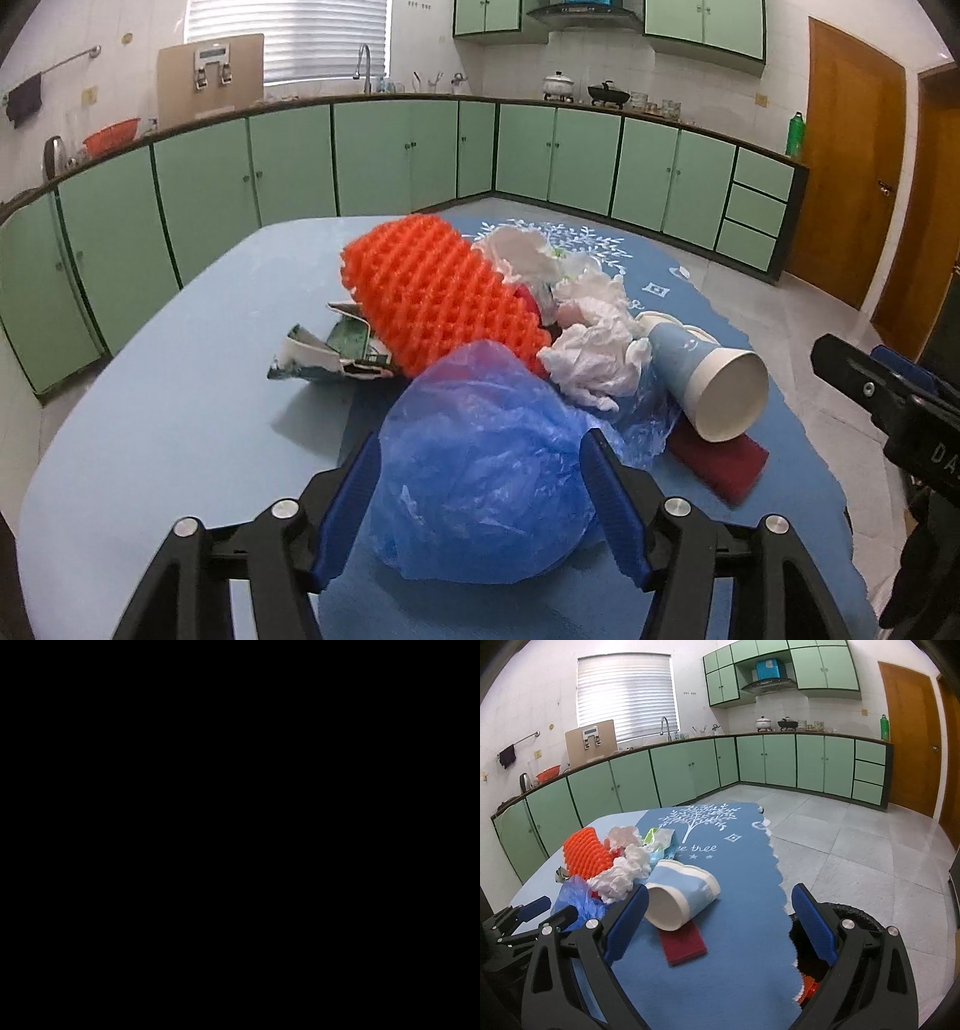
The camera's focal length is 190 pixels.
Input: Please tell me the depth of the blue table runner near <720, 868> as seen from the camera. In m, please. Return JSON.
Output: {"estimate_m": 0.27}
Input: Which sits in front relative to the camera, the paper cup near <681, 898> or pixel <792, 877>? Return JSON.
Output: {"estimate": "paper cup near <681, 898>"}
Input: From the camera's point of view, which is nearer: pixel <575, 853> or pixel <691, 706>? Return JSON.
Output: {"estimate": "pixel <575, 853>"}
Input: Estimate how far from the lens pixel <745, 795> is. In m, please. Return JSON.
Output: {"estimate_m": 2.19}
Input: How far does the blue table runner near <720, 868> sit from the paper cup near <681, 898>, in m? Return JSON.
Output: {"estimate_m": 0.12}
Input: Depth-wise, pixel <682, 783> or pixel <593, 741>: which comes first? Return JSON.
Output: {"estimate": "pixel <593, 741>"}
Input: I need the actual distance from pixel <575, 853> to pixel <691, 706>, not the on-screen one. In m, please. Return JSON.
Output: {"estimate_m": 2.86}
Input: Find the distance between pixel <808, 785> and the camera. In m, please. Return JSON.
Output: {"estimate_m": 1.98}
